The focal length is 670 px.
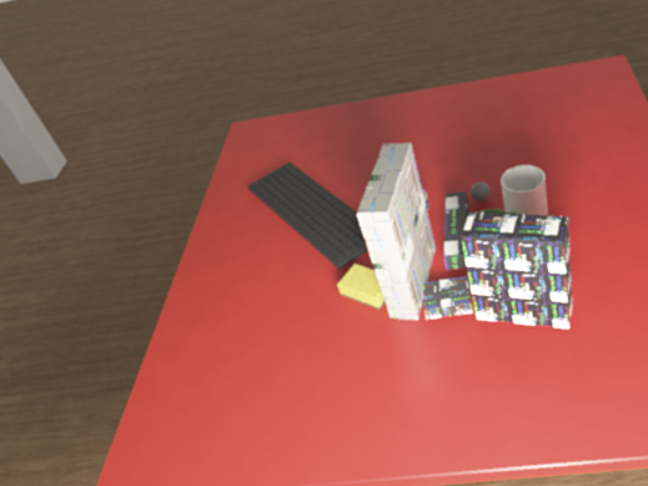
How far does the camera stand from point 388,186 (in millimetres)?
1137

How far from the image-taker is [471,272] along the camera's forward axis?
3.731 feet

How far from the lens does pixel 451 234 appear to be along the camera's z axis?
135.2cm

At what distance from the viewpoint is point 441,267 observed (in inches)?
52.82

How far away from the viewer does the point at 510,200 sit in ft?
4.277

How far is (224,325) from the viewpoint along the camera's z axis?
1399 mm

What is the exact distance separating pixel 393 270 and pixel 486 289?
16.6cm

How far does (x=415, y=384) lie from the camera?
3.796 ft

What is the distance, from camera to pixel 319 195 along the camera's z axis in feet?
5.292

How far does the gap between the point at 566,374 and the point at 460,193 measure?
496mm

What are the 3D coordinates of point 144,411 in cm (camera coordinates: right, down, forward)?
(-33.1, 31.2, 129.1)

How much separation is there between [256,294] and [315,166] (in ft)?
1.440

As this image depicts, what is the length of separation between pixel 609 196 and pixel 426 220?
1.318 ft

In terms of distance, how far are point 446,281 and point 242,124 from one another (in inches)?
38.00

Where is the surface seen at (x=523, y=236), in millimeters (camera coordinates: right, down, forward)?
(319, -10, 1044)

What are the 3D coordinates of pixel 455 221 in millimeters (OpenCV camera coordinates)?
(274, -44, 1376)

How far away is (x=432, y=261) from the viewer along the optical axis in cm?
136.2
